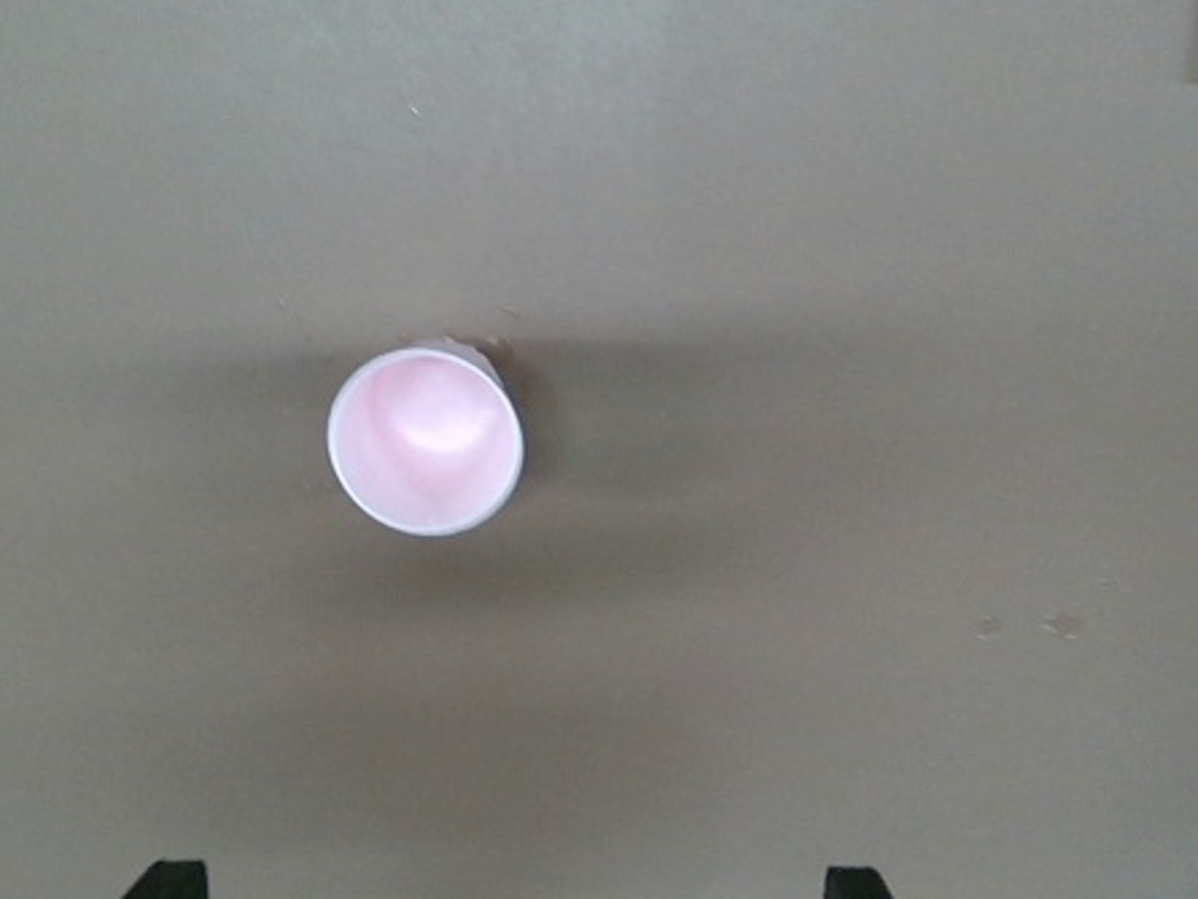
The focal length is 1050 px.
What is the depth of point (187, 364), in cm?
48.3
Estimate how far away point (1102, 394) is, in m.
0.515
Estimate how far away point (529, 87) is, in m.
0.454
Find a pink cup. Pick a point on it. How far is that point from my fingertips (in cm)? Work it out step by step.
Where the fingertips would meet: pixel (521, 890), depth ≈ 16.4 cm
Pink cup: pixel (426, 442), depth ≈ 47.3 cm
Ahead = object depth - fingertip depth = 47.3 - 16.4 = 30.9 cm
Right of the fingertips ≈ -6.2 cm
Down from the fingertips ≈ -8.6 cm
Distance = √(ahead² + right² + down²) = √(30.9² + (-6.2)² + (-8.6)²) = 32.7 cm
